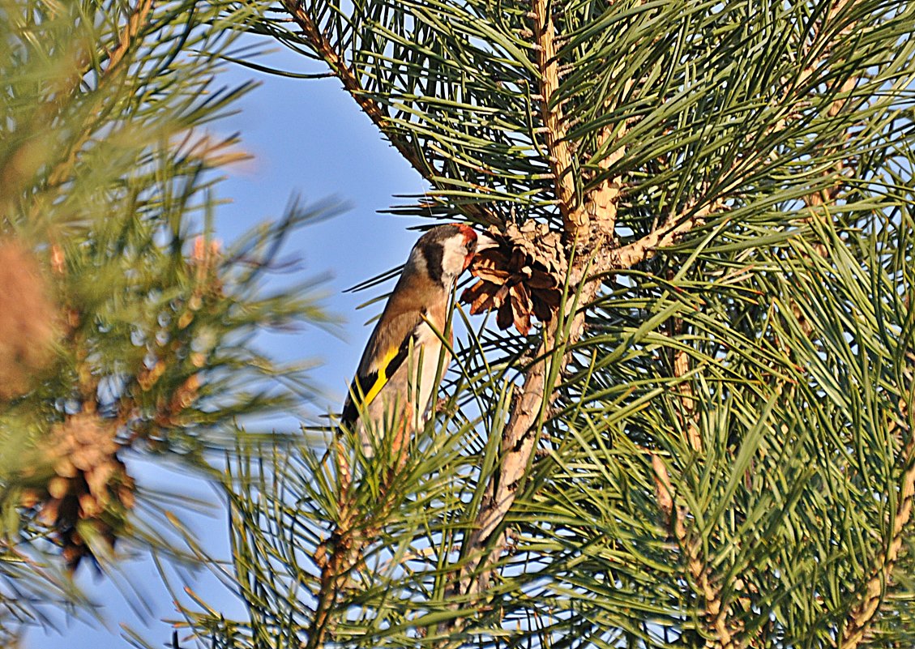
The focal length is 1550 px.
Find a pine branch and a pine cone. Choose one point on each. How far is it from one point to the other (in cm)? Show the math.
Pine branch: at (694, 561), depth ~ 63.3 cm
Pine cone: at (83, 486), depth ~ 57.7 cm
Gap across the image ~ 23.8 cm
Depth gap = 63.3 - 57.7 = 5.6 cm
Total distance = sqrt(gap across the image**2 + depth gap**2) = sqrt(23.8**2 + 5.6**2) = 24.4 cm
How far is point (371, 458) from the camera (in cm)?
62.9
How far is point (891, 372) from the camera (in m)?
0.674
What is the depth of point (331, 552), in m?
0.629
